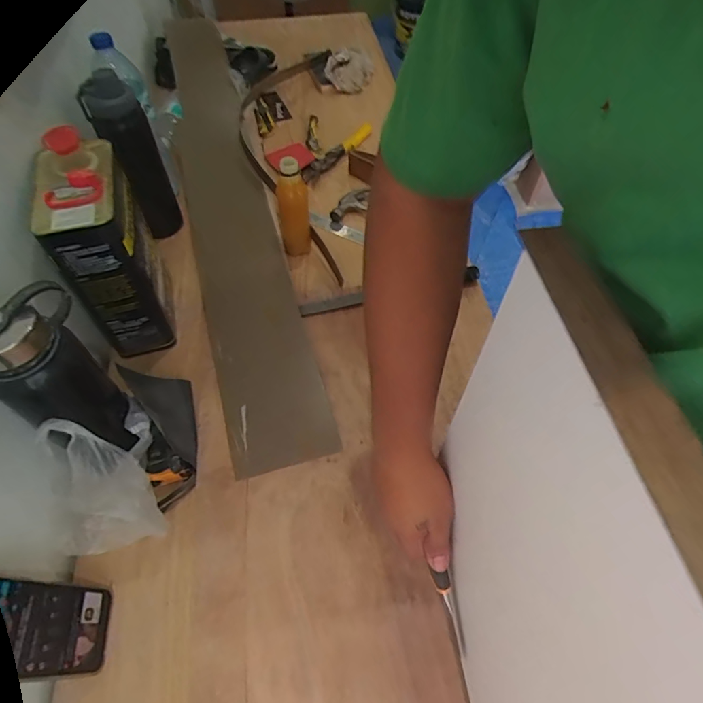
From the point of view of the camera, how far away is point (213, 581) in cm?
50.7

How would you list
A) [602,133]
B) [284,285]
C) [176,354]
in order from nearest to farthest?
[602,133] < [176,354] < [284,285]

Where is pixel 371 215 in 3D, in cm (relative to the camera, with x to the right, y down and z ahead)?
(1.6, -10.7, 35.6)

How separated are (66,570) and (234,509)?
0.20 meters

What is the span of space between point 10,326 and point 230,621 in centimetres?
36.5

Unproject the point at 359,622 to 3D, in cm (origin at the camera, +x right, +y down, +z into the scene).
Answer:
(0.9, 28.9, 48.1)

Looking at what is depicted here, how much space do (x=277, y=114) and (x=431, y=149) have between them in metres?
0.92

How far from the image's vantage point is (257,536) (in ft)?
1.74

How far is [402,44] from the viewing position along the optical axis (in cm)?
227.0

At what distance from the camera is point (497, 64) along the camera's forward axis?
23.3 cm

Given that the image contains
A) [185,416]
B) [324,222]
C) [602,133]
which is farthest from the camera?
[324,222]

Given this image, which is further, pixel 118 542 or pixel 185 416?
pixel 185 416

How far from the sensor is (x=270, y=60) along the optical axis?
108.0 centimetres

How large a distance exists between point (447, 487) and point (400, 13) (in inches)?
99.82

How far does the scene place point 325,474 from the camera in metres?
0.57

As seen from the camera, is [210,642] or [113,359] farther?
[113,359]

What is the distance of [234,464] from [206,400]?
4.40 inches

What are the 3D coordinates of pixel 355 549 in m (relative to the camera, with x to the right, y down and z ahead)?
(0.004, 0.231, 0.529)

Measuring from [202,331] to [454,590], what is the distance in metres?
0.49

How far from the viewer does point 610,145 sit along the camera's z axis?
0.18m

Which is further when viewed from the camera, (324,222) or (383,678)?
(324,222)

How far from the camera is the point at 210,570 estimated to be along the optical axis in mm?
513

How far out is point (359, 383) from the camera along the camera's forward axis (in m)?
0.64
